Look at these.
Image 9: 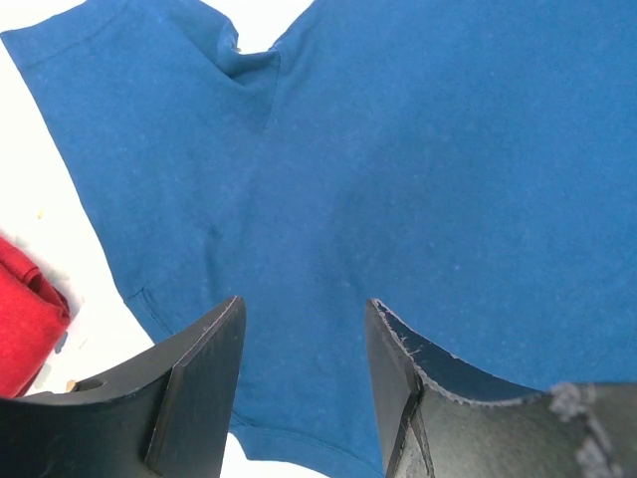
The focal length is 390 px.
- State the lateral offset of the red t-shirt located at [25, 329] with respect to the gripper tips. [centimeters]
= 17.1 left
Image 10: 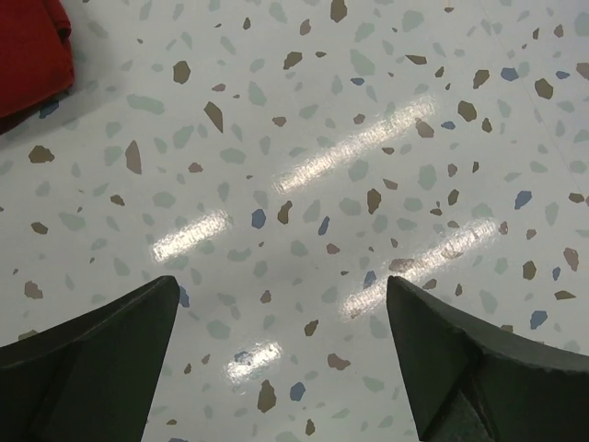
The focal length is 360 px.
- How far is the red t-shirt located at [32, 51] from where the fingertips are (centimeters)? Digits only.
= 23.1
